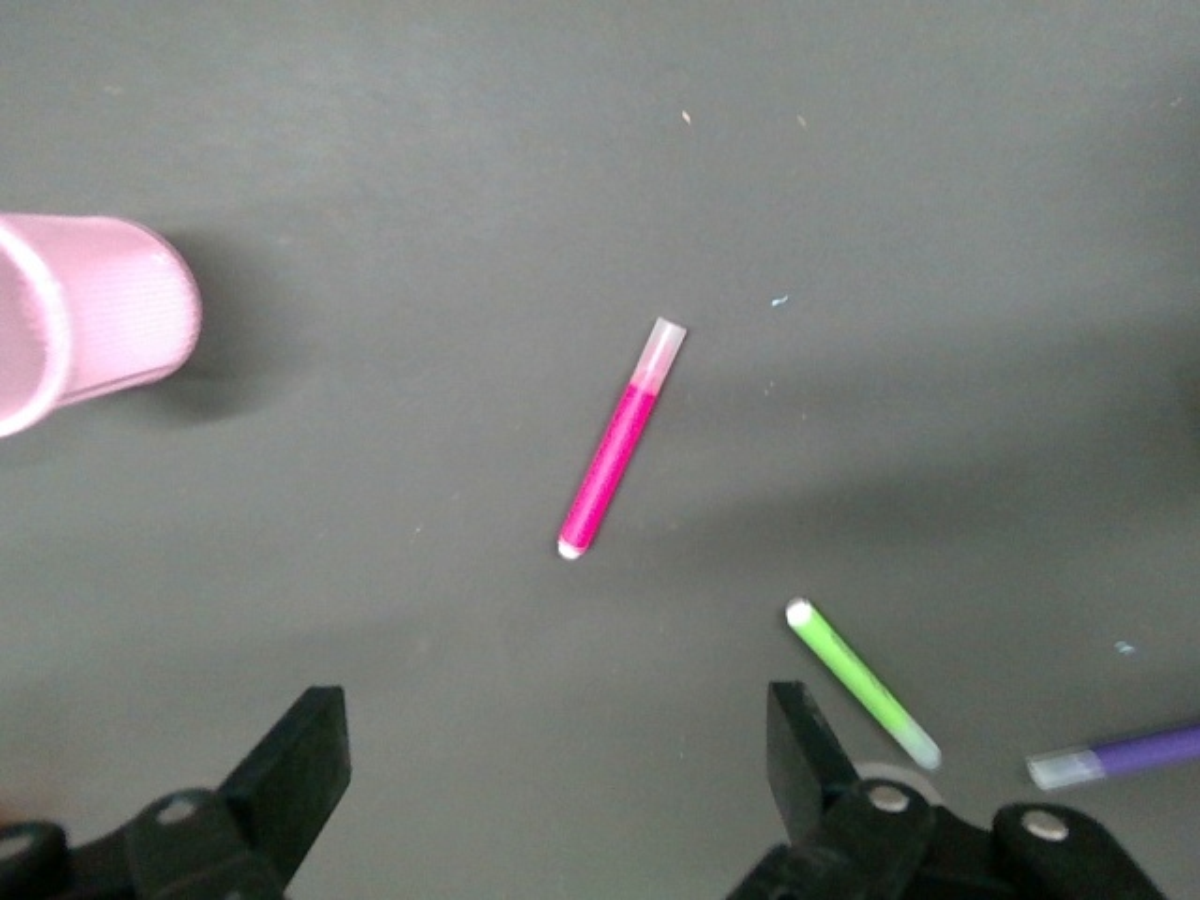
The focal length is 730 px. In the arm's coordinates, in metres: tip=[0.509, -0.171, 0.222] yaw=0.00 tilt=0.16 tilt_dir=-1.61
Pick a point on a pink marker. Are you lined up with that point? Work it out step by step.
Pink marker: at (619, 462)
Going straight down, the gripper lands at: (587, 474)
Gap right in the image ~ 0.017 m
Gap up in the image ~ 0.007 m
Image right, in the arm's axes = (cos(yaw), sin(yaw)) = (cos(0.00), sin(0.00)) = (1.000, 0.000)
Image up, in the arm's axes = (-sin(yaw), cos(yaw)) = (0.000, 1.000)
Move = gap right * image right + gap up * image up = 0.017 * (1.000, 0.000) + 0.007 * (0.000, 1.000) = (0.017, 0.007) m
New position = tip + move = (0.509, -0.171) + (0.017, 0.007) = (0.526, -0.164) m
Distance to move = sqrt(0.017**2 + 0.007**2) = 0.018 m
Lined up (within 0.02 m)? 0.018 < 0.02, so yes
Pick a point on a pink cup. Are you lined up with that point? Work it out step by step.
Pink cup: at (85, 319)
Going straight down, the gripper lands at: (587, 474)
Gap right in the image ~ -0.188 m
Gap up in the image ~ 0.089 m
Image right, in the arm's axes = (cos(yaw), sin(yaw)) = (cos(0.00), sin(0.00)) = (1.000, 0.000)
Image up, in the arm's axes = (-sin(yaw), cos(yaw)) = (0.000, 1.000)
Move = gap right * image right + gap up * image up = -0.188 * (1.000, 0.000) + 0.089 * (0.000, 1.000) = (-0.188, 0.089) m
New position = tip + move = (0.509, -0.171) + (-0.188, 0.089) = (0.321, -0.082) m
Distance to move = sqrt((-0.188)**2 + 0.089**2) = 0.208 m
Lined up (within 0.02 m)? 0.208 >= 0.02, so no
